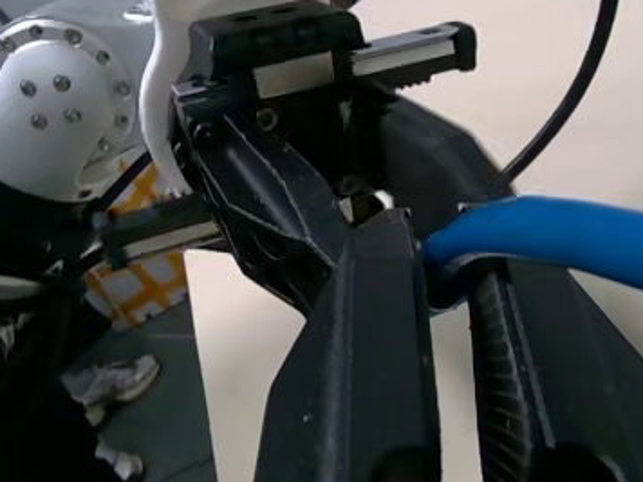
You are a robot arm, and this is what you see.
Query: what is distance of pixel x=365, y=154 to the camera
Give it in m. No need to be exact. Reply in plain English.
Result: That's 0.16 meters.
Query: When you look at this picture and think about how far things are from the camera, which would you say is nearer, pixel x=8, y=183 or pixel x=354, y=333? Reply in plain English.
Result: Pixel x=354, y=333.
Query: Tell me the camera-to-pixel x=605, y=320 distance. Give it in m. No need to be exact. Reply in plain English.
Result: About 0.07 meters from the camera.
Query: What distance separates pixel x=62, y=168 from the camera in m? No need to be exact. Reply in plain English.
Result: Approximately 0.24 meters.
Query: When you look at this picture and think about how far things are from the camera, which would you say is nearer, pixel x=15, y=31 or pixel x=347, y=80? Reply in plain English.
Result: Pixel x=347, y=80, I think.
